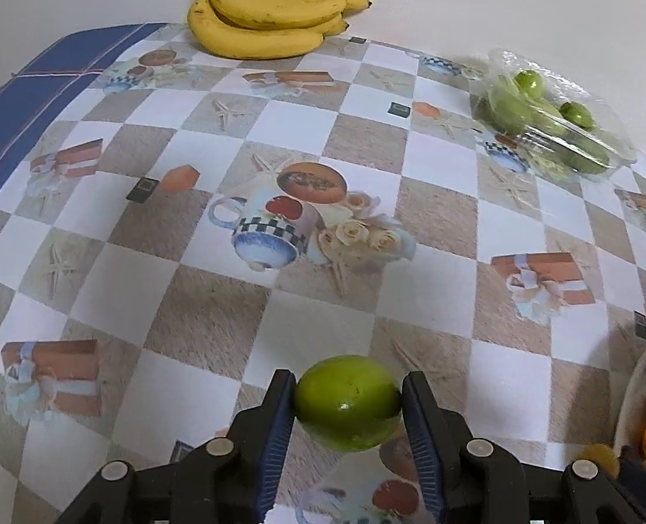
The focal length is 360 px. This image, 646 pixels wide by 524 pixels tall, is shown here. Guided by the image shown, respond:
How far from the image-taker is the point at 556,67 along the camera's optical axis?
35.9cm

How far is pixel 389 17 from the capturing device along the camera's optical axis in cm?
38.6

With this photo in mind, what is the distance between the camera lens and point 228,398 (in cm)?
18.6

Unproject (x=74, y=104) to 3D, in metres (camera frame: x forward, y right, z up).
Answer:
(0.316, -0.292, 0.187)

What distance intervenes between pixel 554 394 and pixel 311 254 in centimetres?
19.6

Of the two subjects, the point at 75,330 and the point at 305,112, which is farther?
the point at 305,112

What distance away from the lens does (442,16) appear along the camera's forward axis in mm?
365

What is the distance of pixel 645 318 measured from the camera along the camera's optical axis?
0.763 ft

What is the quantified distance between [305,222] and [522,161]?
232 mm

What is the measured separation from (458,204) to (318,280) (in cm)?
13.3

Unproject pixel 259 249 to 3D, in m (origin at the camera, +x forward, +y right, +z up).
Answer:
(0.237, -0.042, 0.009)

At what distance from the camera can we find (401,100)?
338mm

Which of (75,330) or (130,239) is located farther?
(130,239)

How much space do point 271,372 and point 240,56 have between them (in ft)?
1.131

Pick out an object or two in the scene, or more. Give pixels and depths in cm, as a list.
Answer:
- lime (348, 402): 10.0 cm

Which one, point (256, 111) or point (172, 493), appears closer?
point (172, 493)

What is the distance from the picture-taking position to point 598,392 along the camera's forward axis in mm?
198

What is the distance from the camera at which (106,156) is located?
27.4cm
